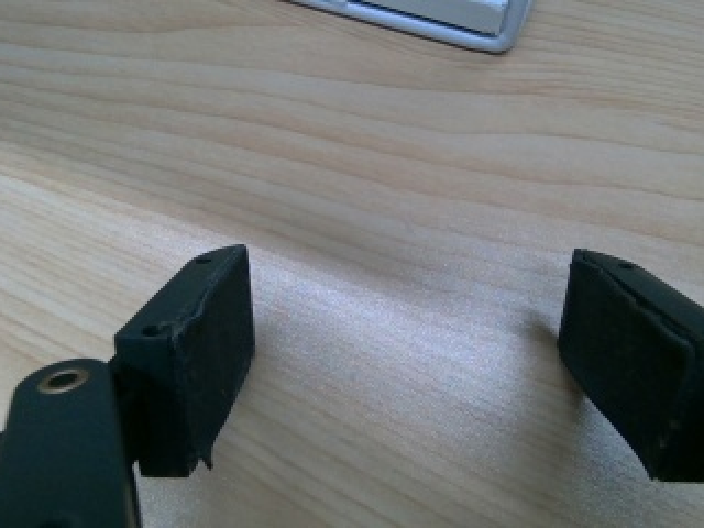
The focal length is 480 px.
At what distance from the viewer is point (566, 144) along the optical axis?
13.3 cm

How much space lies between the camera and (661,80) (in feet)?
0.475

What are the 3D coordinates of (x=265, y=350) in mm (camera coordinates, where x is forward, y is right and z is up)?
(107, -19, -19)

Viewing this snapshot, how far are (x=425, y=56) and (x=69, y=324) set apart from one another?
12.5 cm

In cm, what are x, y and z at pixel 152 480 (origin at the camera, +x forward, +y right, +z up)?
(9.5, -3.9, -4.3)

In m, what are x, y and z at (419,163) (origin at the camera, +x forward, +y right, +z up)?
(0.130, 0.019, 0.027)

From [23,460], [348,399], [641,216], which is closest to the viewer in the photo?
[23,460]

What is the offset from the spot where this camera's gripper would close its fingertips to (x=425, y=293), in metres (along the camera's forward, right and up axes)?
(0.001, 0.005, -0.001)

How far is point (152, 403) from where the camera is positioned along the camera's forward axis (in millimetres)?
66

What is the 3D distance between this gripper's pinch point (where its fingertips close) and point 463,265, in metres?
0.016

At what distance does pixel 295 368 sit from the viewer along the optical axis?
10.5 centimetres

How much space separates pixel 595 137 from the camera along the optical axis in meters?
0.134

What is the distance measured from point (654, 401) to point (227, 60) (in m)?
0.144

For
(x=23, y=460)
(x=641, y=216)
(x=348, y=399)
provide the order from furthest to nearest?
(x=641, y=216), (x=348, y=399), (x=23, y=460)

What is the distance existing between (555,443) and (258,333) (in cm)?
6.7

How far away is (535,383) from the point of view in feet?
0.334

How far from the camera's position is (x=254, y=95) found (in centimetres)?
14.3

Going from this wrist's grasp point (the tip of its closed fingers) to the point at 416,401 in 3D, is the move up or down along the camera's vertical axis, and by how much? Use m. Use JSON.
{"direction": "down", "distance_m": 0.023}

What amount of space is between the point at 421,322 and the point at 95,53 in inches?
5.24

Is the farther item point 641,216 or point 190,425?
point 641,216

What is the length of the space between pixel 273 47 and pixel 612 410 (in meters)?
0.138

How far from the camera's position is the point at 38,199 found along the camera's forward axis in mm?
127

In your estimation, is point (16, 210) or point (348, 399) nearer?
point (348, 399)

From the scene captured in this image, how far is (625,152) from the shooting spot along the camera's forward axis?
13.1cm

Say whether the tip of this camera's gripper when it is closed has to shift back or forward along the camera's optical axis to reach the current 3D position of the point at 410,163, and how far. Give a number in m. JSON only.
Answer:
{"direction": "forward", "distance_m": 0.019}

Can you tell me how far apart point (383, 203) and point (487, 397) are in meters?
0.054
